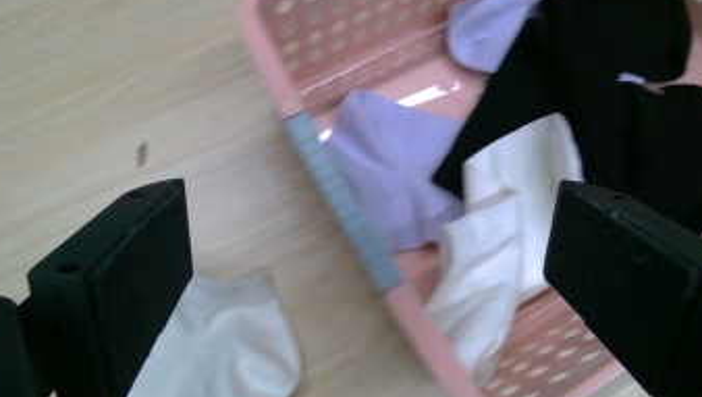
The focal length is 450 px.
Along the viewing direction, how far away is the point at (146, 267)? Answer in inches.
=> 3.2 inches.
For this image, is the black sock at (628, 90) less than 24 inches away from the camera?
=> Yep.
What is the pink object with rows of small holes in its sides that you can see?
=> It is a plastic basket.
Which of the point at (252, 343) and the point at (246, 77) is the camera farther from?
=> The point at (246, 77).
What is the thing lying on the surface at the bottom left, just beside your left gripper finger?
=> It is a piece of white fabric that looks like a sock.
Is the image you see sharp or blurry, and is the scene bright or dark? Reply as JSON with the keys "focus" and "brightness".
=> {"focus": "blurry", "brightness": "bright"}
